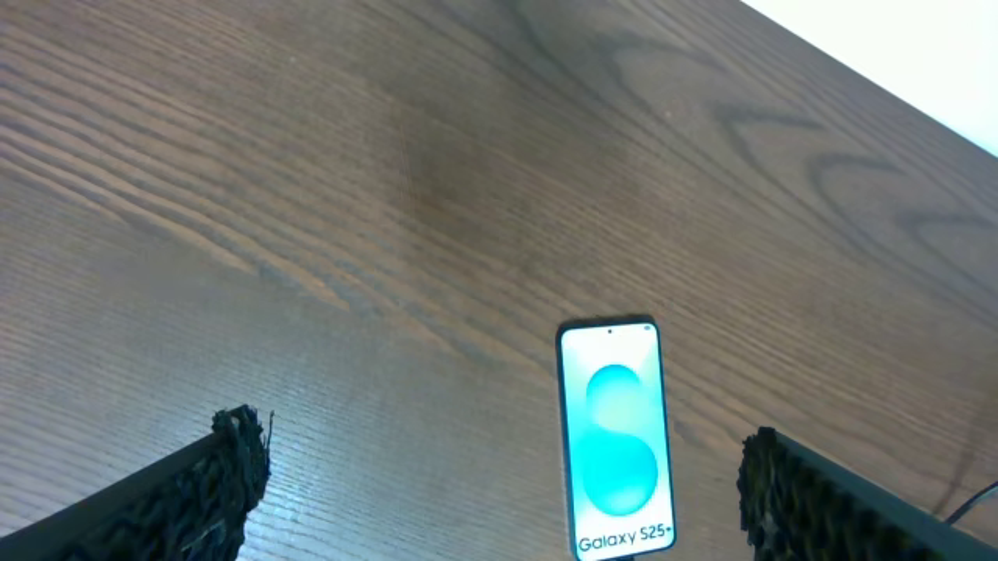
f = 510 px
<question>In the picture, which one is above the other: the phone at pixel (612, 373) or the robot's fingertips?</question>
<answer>In the picture, the phone at pixel (612, 373) is above the robot's fingertips.</answer>
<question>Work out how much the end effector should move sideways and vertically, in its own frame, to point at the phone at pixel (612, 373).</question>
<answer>In the tool frame, pointing the fingers straight at the phone at pixel (612, 373) calls for a shift of 7.6 cm to the right and 13.9 cm down.</answer>
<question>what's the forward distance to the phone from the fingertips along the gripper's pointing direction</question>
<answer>The approach depth from the fingertips to the phone is about 21.5 cm.</answer>
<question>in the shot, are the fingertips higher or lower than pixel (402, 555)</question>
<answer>In the shot, the fingertips appear higher than pixel (402, 555).</answer>
